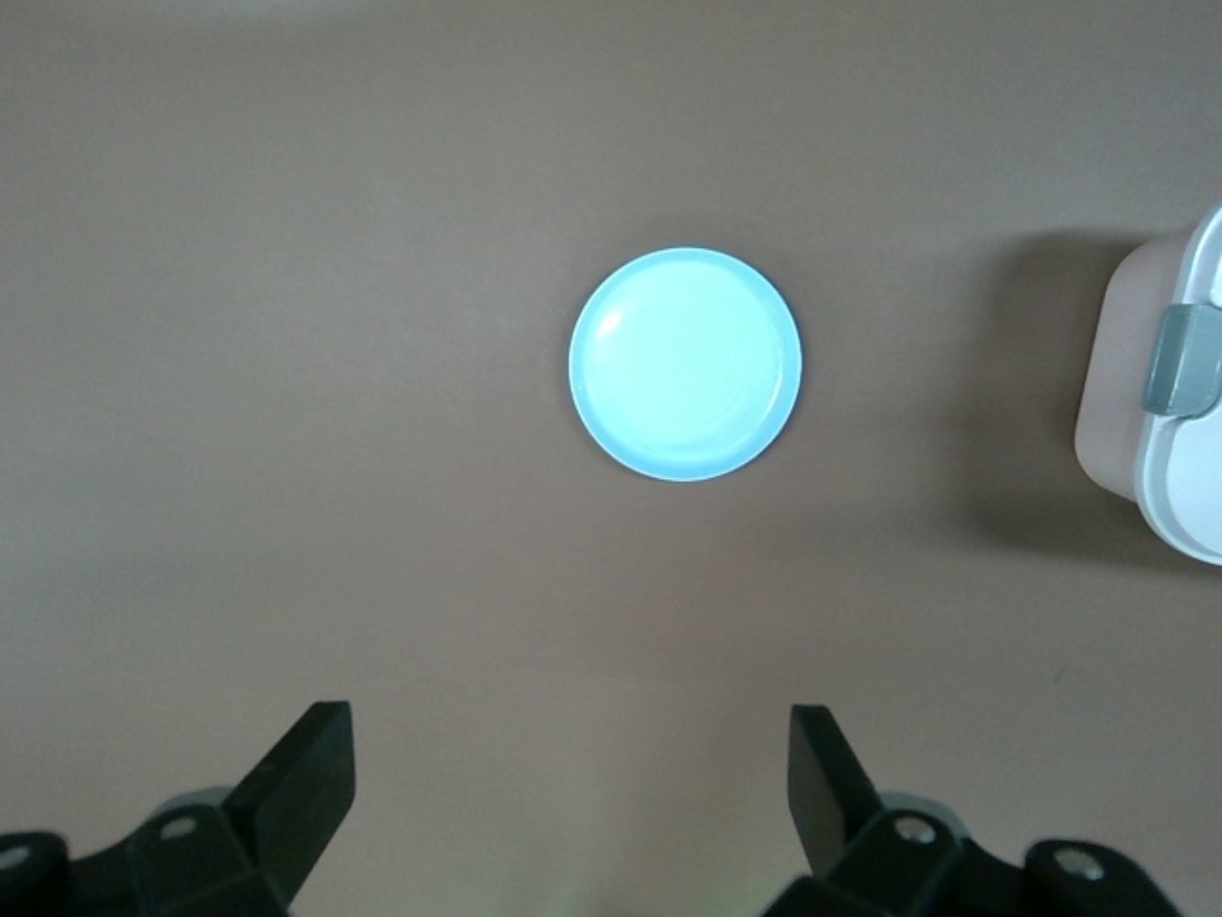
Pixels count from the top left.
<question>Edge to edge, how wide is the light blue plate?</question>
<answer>7.3 inches</answer>
